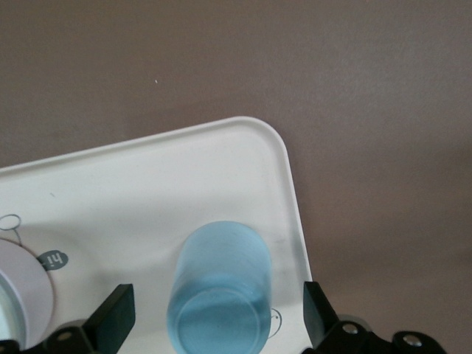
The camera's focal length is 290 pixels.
- the tray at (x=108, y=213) side relative to gripper (left/right): Left
- forward reach from the fingertips to the tray: 63 millimetres
- the smooth light blue cup distance to camera: 137 millimetres
